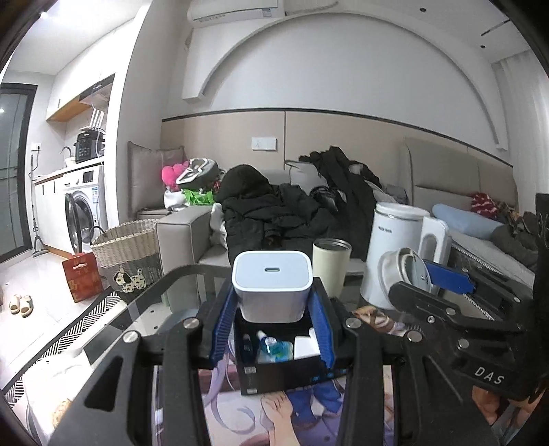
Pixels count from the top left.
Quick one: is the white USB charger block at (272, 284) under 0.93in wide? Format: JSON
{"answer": false}
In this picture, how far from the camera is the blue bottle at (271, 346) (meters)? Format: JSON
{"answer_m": 0.267}
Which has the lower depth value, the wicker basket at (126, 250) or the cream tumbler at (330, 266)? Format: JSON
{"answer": "cream tumbler"}
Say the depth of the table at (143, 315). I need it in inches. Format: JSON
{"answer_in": 14.1}
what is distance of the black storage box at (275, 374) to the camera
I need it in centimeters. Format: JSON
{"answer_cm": 20.7}
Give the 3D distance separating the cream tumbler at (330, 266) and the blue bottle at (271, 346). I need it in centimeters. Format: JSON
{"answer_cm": 21.2}
